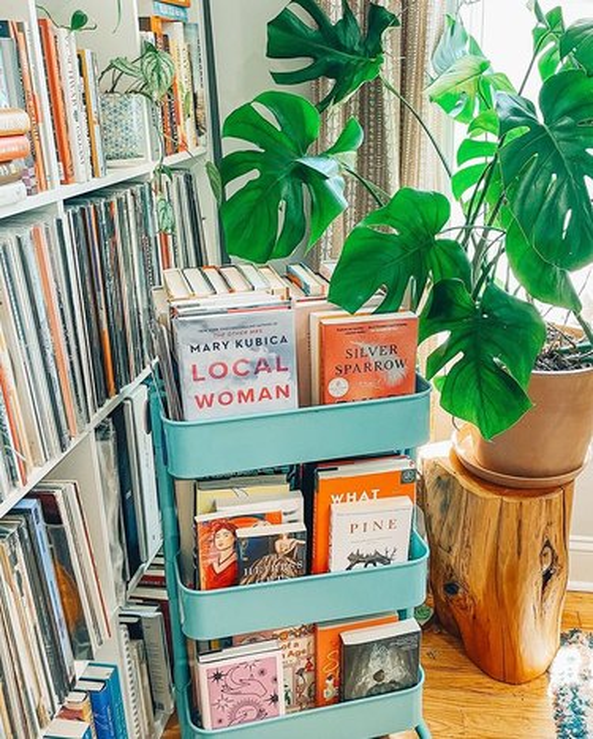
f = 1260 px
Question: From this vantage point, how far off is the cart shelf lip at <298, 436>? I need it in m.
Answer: 1.74m

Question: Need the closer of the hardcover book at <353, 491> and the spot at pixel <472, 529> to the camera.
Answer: the hardcover book at <353, 491>

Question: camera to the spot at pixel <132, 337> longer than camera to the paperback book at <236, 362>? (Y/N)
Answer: Y

